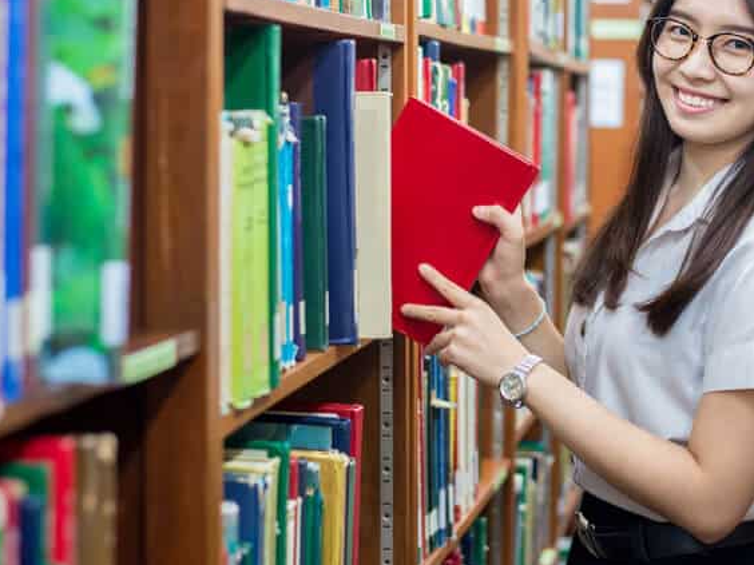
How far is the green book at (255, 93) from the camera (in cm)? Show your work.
Opposite edges: (268, 23), (268, 382)
Actual size: about 36.8 cm
Size in pixels = 382 - 23 = 359 px
Focal length: about 1290 px
Distance from the camera = focal length * actual size / size in pixels = 1290 * 36.8 / 359 = 132.2 cm
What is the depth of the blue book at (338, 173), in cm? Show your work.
Opposite edges: (334, 42), (336, 344)
Actual size: about 36.2 cm
Size in pixels = sqrt((336 - 334)^2 + (344 - 42)^2) = 302 px
Distance from the camera = focal length * actual size / size in pixels = 1290 * 36.2 / 302 = 154.6 cm
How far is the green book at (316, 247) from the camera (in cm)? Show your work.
Opposite edges: (311, 114), (316, 351)
Actual size: about 27.5 cm
Size in pixels = sqrt((316 - 311)^2 + (351 - 114)^2) = 237 px
Distance from the camera = focal length * actual size / size in pixels = 1290 * 27.5 / 237 = 149.7 cm
